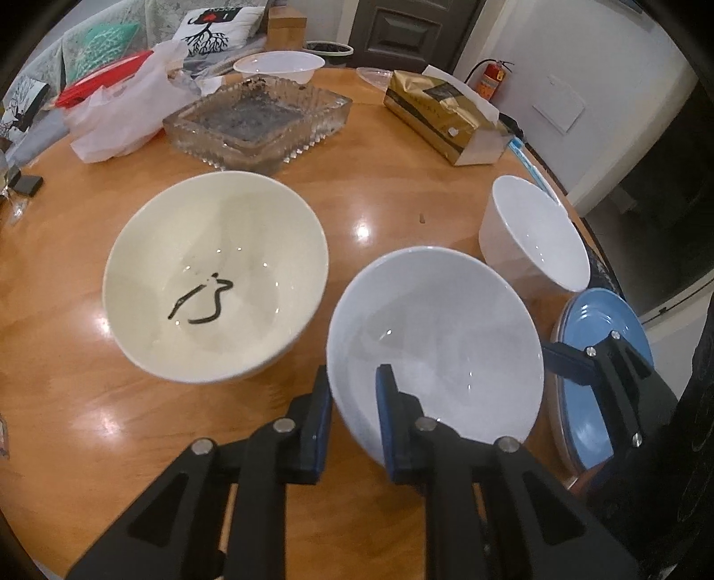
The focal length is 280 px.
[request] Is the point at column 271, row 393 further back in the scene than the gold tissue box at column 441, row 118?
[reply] No
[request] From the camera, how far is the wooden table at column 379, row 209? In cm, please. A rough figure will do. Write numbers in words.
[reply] Twenty-three centimetres
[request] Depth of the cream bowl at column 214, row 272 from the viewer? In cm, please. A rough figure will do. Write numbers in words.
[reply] Sixteen centimetres
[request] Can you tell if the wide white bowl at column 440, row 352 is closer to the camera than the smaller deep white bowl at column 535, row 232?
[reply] Yes
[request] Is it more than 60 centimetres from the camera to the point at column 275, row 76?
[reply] No
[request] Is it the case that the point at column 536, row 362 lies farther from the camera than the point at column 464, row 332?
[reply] No
